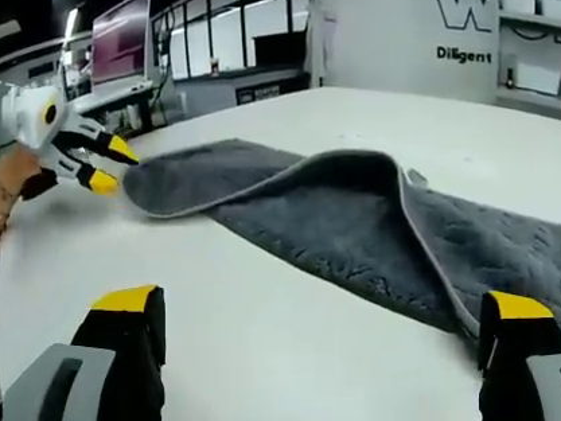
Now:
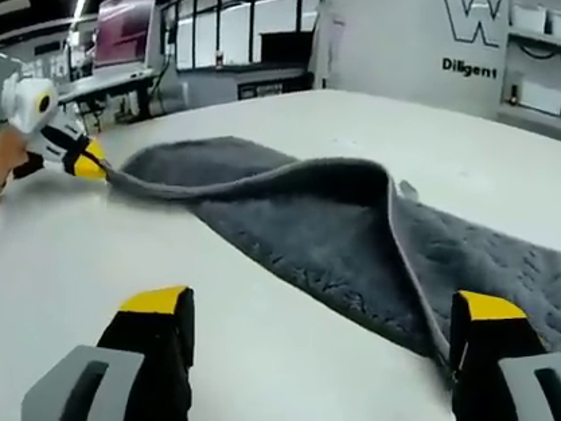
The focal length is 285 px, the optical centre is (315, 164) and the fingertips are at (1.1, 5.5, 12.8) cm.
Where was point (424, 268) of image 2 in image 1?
[442, 250]
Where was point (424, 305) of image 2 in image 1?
[445, 284]
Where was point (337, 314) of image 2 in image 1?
[361, 299]
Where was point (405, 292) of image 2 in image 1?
[426, 273]
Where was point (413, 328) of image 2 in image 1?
[437, 306]
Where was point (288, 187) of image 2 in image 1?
[301, 182]
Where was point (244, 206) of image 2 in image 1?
[260, 206]
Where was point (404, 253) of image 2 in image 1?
[421, 237]
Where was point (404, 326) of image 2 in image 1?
[428, 304]
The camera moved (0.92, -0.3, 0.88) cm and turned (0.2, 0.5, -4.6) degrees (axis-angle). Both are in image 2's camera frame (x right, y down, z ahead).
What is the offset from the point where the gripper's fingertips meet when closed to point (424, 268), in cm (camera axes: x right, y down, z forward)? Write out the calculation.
Match in image 1: (442, 250)
Lens distortion: too large to triangulate
Depth ≈ 18.9 cm
Right of the camera ≈ 8.0 cm
Down from the camera ≈ 7.6 cm
Offset = (right, down, depth) − fingertips = (8.0, 7.6, 18.9) − (1.1, 5.5, 12.8) = (6.9, 2.1, 6.1) cm
Between the fingers? no
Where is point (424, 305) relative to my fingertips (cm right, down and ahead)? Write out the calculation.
Match in image 1: (445, 284)
Lens distortion: too large to triangulate
Depth ≈ 15.1 cm
Right of the camera ≈ 6.7 cm
Down from the camera ≈ 8.7 cm
Offset = (right, down, depth) − fingertips = (6.7, 8.7, 15.1) − (1.1, 5.5, 12.8) = (5.6, 3.2, 2.3) cm
Between the fingers? no
